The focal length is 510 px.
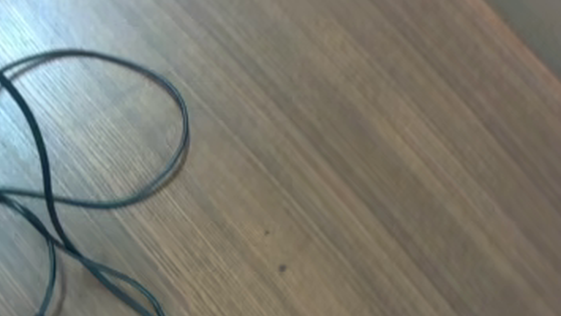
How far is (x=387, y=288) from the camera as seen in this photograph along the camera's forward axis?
0.391 meters

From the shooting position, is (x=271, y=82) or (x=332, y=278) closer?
(x=332, y=278)

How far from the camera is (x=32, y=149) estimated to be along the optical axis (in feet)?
1.113

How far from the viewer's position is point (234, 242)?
365 mm

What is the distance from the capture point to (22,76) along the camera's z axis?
354mm

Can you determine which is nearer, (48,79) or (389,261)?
(48,79)

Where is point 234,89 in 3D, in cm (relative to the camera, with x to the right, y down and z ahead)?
(-3.7, -5.3, 40.7)

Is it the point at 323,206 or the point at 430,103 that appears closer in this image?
the point at 323,206

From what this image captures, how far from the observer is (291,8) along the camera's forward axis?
0.449 m

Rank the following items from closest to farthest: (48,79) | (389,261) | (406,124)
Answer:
(48,79) < (389,261) < (406,124)

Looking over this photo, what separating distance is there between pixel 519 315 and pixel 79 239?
1.095ft

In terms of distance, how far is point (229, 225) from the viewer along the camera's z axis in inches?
14.47

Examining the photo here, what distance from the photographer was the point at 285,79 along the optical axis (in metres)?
0.424

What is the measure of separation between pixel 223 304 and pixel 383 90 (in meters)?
0.222

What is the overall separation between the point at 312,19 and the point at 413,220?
0.604ft

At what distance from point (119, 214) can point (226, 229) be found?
0.078 metres

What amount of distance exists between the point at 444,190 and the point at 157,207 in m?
0.229

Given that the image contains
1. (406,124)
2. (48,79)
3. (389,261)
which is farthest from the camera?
(406,124)

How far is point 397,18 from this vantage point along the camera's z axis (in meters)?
0.480

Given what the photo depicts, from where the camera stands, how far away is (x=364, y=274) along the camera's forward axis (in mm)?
388

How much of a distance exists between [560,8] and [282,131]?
26.5cm

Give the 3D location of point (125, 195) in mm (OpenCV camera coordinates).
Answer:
(-110, 26, 350)

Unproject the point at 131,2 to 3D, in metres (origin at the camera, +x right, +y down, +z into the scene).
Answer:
(-0.119, -0.124, 0.404)
